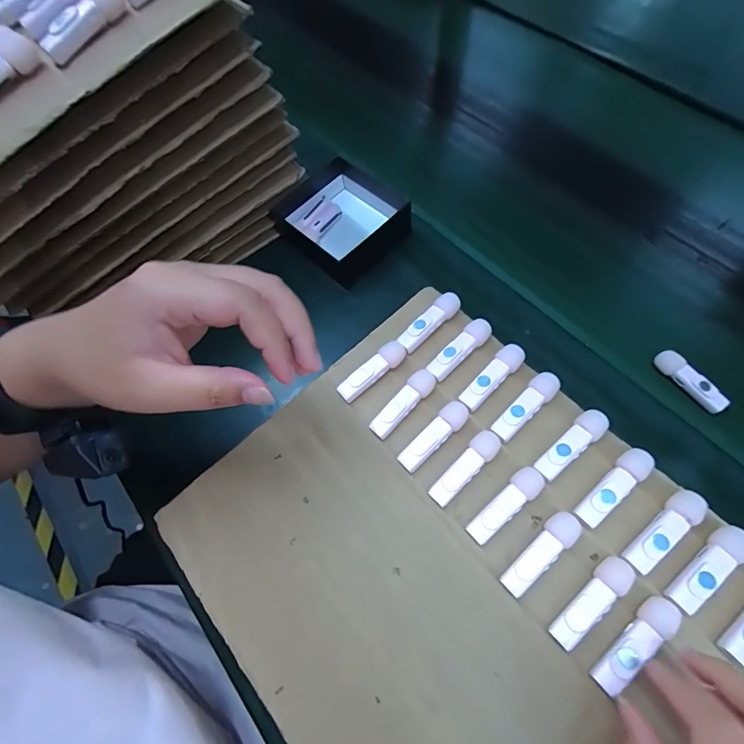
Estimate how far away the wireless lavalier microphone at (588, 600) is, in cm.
25.2
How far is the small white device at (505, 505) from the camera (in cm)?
27.9
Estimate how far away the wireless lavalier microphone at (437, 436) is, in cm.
30.2
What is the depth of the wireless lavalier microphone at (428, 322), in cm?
33.8
